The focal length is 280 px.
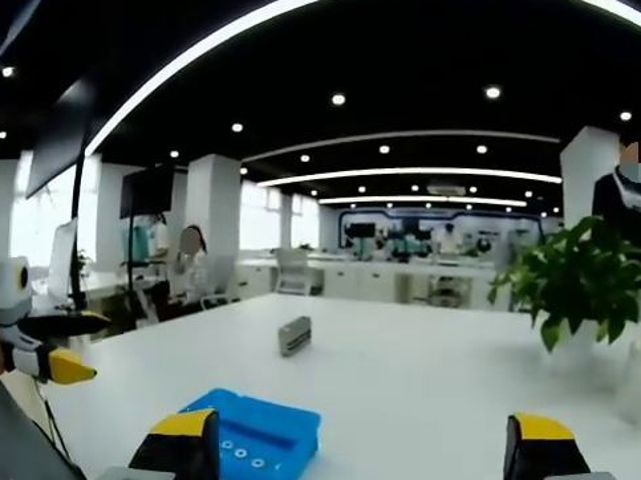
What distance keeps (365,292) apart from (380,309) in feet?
5.702

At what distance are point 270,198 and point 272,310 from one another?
473.0cm

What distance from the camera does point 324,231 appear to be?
5.630 meters

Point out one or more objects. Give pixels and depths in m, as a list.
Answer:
- container (250,443): 0.282 m

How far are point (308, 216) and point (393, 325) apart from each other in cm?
491.9

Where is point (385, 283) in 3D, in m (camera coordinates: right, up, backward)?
(0.627, -0.414, -2.643)

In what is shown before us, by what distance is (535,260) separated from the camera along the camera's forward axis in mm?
437

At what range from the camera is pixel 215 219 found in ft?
12.889

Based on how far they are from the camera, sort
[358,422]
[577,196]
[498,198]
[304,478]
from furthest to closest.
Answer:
[498,198] → [577,196] → [358,422] → [304,478]

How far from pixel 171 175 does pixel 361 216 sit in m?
4.314

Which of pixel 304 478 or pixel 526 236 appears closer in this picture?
pixel 304 478

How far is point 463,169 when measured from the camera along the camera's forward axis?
4.144 metres

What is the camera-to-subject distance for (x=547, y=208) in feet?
12.795

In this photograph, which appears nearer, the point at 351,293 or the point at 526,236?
the point at 351,293

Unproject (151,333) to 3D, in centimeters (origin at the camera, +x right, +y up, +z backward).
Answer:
(-52.1, -25.6, -70.8)

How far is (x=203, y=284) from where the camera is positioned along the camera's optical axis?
2305mm

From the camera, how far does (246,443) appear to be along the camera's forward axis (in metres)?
0.281

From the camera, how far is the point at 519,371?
0.422m
